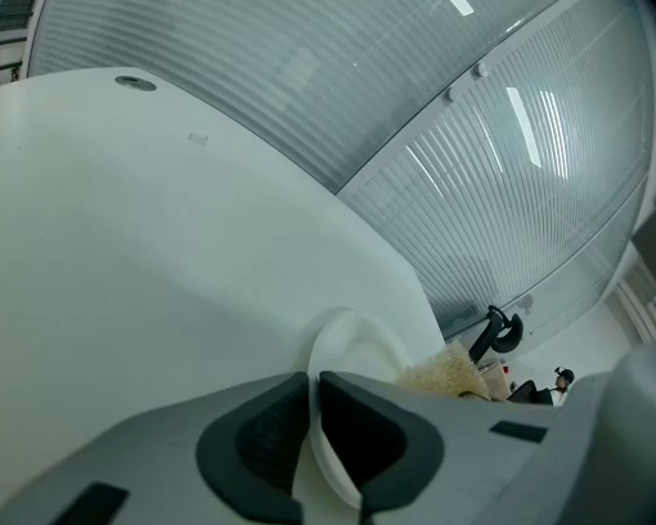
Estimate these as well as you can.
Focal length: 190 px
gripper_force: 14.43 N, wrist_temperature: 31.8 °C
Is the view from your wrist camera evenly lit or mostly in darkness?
Fairly evenly lit

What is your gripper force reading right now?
14.43 N

Which is the more distant of the spot at (206, 254) and the plate at pixel (358, 339)?
It's the plate at pixel (358, 339).

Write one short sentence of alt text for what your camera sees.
A gripper with black fingers reaches a white plate at the edge of a white table, beside ribbed translucent panels.

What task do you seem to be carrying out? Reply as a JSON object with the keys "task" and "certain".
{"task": "gripping or handling a white plate at a table", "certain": false}

The spot at (206, 254) is how far from the plate at pixel (358, 339)?
About 5.3 inches, straight-line.

